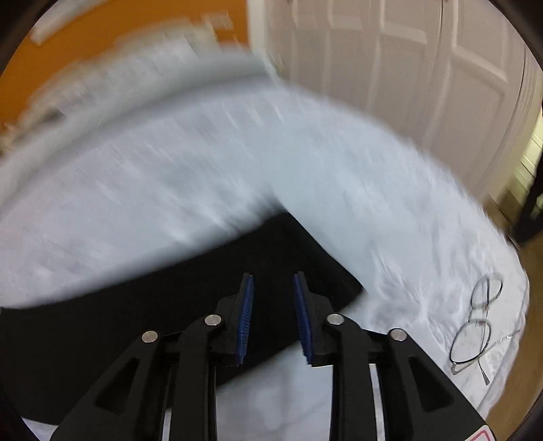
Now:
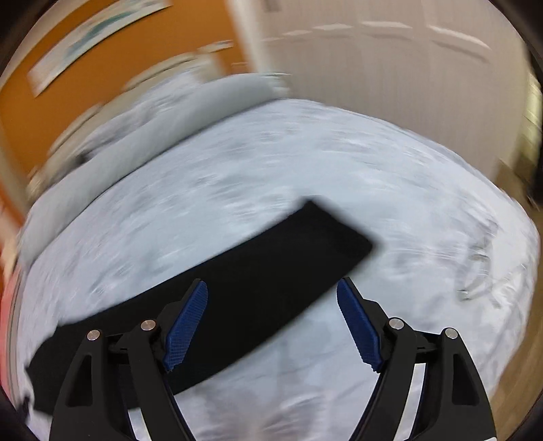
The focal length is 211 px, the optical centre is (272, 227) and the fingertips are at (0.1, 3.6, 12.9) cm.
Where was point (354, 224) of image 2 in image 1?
[335, 252]
